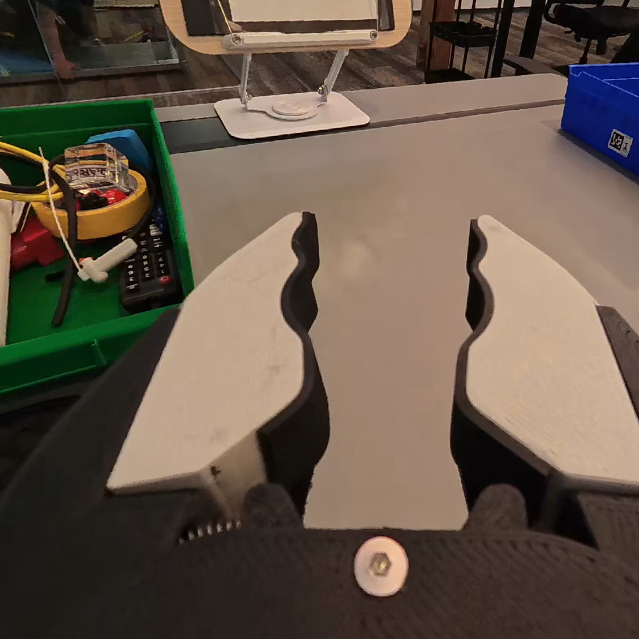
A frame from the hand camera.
Tell me which of point <211, 326> and point <353, 243> is more distant from the lens. Answer in JSON.
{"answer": "point <353, 243>"}
Tell me the distance from the camera to point <311, 383>. Report lengths in centimeters. Answer in JSON.
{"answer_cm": 7.9}
the depth at point <254, 210> (centimeters)? Answer in JSON.
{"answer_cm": 52.2}
What's the difference between how far point <441, 262> is and how far point <260, 560> is from the camera (centimeters)? Answer in JSON.
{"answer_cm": 39.4}
what depth is point <362, 285> at
Report lengths in centimeters. Answer in JSON.
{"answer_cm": 43.0}
Let me check the distance from point <254, 210> to point <311, 383>. Report lengths in centimeters. Answer in JSON.
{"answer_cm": 47.0}
Q: distance between point <362, 285> and point <211, 326> (centimeters)? Answer in JSON.
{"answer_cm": 34.6}
